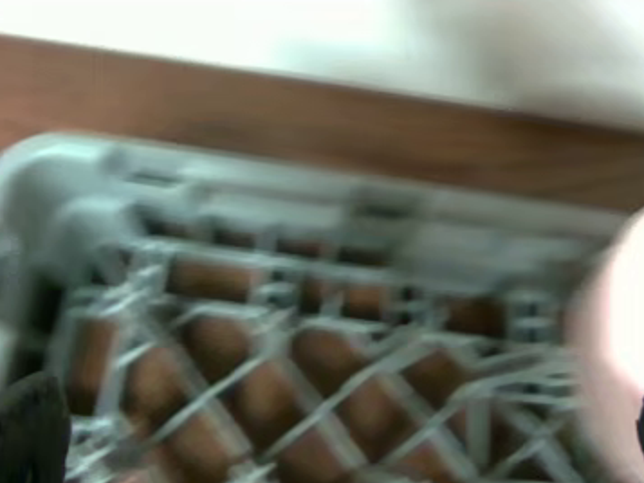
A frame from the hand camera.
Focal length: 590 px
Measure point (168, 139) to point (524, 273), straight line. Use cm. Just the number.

20.7

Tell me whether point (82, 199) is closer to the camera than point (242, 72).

Yes

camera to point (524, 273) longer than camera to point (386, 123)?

No

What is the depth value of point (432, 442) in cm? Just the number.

28.7

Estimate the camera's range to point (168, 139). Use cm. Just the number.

33.6

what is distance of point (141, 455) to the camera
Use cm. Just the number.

27.6

